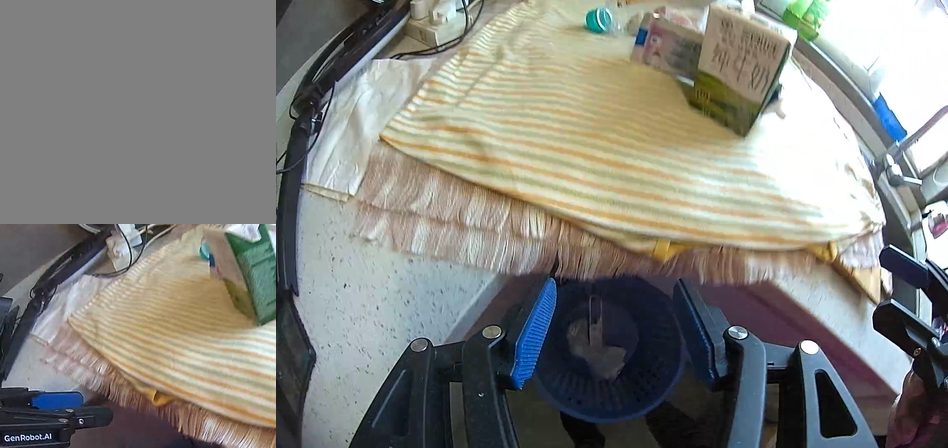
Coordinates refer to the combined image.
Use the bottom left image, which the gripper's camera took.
> How far into the scene is pixel (x=68, y=292), counting from the camera?
Maybe 546 mm.
> How far into the scene is pixel (x=145, y=292), counting from the camera?
Maybe 381 mm.
> How far into the scene is pixel (x=60, y=352), counting from the camera?
Maybe 382 mm.
